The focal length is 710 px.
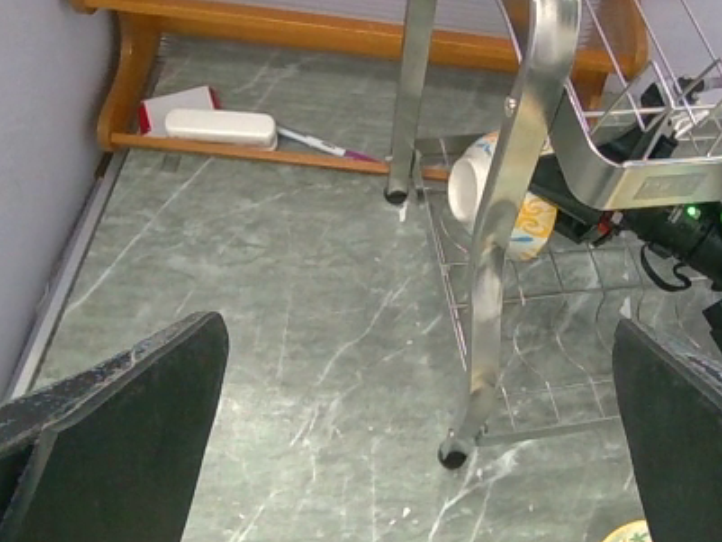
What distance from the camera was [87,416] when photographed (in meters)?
0.091

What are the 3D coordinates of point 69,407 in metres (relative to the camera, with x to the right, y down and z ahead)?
(-0.037, 0.017, 0.094)

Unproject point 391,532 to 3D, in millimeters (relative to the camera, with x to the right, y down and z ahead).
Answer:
(24, 202, 553)

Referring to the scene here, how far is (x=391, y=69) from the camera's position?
79.2 centimetres

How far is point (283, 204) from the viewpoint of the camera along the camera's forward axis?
2.285 ft

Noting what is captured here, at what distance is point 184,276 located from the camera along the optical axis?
654 mm

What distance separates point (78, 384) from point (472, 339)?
0.344m

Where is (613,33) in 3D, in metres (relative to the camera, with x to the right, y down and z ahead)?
(0.243, -0.230, 0.653)

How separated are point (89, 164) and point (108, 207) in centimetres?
6.0

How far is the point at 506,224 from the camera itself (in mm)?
370

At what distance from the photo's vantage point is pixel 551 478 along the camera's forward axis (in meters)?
0.577

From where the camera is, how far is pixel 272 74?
0.779 meters

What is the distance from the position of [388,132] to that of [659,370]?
2.121ft

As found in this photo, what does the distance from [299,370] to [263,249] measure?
125 mm

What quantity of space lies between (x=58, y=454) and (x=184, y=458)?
0.049 metres

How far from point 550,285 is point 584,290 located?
0.033m

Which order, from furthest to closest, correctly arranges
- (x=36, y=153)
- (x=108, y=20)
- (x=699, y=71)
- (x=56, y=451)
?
1. (x=699, y=71)
2. (x=108, y=20)
3. (x=36, y=153)
4. (x=56, y=451)

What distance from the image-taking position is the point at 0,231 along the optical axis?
22.72 inches

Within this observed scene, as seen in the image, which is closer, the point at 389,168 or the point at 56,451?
the point at 56,451

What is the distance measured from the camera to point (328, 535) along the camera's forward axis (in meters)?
0.550

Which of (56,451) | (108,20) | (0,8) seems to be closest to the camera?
(56,451)

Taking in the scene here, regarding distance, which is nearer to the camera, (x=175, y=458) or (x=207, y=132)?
(x=175, y=458)
